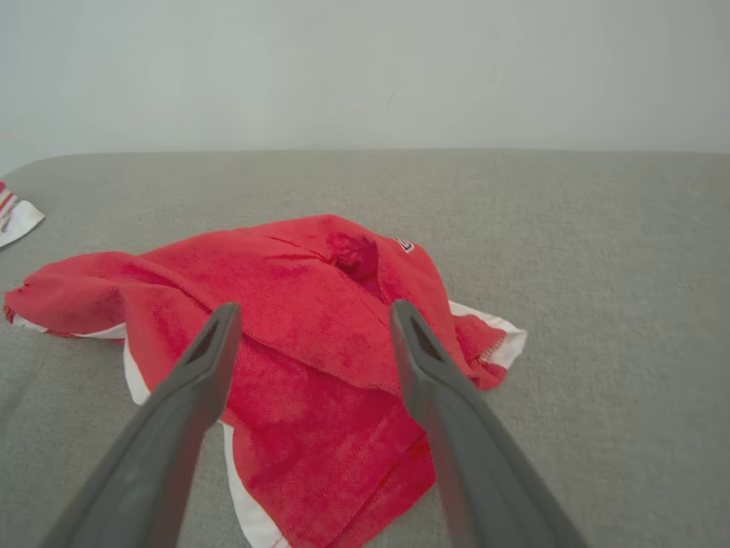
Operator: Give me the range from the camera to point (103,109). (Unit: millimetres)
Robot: 630
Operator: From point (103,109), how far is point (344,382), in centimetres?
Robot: 72.9
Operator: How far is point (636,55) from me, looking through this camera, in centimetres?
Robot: 44.9
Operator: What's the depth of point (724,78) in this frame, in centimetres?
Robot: 44.4
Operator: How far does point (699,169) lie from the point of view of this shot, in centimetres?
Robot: 34.9
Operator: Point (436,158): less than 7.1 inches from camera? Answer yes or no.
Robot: no
